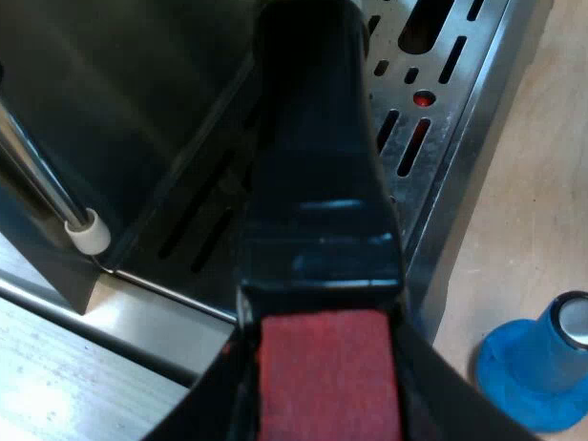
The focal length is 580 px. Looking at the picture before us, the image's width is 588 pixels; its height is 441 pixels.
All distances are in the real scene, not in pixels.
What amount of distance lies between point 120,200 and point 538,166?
0.755 ft

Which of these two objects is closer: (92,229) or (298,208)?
(298,208)

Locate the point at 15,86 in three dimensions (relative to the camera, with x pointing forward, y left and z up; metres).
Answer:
(0.173, 0.081, 0.039)

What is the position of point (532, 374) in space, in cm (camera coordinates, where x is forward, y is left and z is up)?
(23.4, -9.6, -6.3)

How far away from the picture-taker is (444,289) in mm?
259

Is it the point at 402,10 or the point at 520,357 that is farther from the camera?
the point at 402,10

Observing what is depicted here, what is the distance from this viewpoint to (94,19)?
0.20 meters

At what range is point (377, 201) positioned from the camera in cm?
9.6

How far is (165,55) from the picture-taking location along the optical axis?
0.24m

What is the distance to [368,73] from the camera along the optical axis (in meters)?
0.30

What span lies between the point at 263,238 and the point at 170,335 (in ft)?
0.50

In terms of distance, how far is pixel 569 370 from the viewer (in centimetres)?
21.8

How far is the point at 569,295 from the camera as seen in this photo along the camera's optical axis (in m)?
0.21

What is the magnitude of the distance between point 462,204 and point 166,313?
138mm

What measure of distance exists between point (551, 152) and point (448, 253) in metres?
0.13

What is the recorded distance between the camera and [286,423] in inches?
3.11

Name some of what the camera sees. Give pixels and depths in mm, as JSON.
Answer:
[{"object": "worktop", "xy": [540, 178], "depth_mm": 325}, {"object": "handle", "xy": [315, 178], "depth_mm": 99}, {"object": "drip tray", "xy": [433, 122], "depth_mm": 279}]

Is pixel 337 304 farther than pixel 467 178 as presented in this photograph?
No
